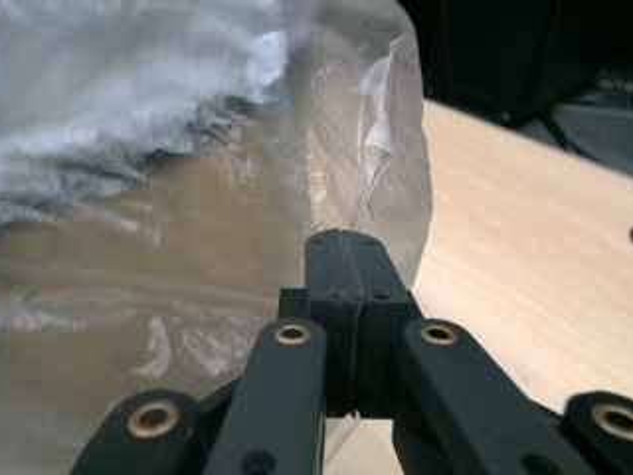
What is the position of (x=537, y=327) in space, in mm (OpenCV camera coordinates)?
(176, 72, 349)

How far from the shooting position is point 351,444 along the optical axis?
0.290m

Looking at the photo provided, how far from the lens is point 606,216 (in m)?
0.442

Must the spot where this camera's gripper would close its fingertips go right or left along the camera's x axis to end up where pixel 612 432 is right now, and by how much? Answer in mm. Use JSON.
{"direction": "right", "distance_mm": 33}

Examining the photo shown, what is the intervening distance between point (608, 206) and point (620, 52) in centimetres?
201.2

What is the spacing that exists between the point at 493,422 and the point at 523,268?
0.381m

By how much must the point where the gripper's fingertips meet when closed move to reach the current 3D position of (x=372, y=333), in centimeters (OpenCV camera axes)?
(0.6, 1.2, -3.2)

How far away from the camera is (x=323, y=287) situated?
0.086 m

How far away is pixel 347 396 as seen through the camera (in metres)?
0.083

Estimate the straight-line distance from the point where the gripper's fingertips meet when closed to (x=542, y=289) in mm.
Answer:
327

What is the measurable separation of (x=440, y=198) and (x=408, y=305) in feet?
1.374

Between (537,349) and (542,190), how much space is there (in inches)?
8.41

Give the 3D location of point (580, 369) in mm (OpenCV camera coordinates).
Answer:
(194, 97, 321)

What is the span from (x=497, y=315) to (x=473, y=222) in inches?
4.63

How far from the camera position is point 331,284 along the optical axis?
0.087 m

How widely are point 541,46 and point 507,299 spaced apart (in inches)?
59.29

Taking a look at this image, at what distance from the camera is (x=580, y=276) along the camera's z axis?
15.16 inches

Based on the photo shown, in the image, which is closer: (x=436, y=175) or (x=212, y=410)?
(x=212, y=410)

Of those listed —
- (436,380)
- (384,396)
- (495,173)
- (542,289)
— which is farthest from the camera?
(495,173)

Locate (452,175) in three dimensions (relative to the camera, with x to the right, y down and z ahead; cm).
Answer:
(15.9, -7.3, 51.0)

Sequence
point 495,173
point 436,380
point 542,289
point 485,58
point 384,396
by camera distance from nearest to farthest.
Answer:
point 436,380 → point 384,396 → point 542,289 → point 495,173 → point 485,58

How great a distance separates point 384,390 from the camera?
0.083 metres

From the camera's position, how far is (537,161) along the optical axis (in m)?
0.522

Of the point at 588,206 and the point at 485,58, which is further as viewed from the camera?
the point at 485,58

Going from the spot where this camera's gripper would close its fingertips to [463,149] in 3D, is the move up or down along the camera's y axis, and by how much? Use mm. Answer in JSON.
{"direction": "up", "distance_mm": 118}

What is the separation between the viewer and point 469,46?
1.632 m
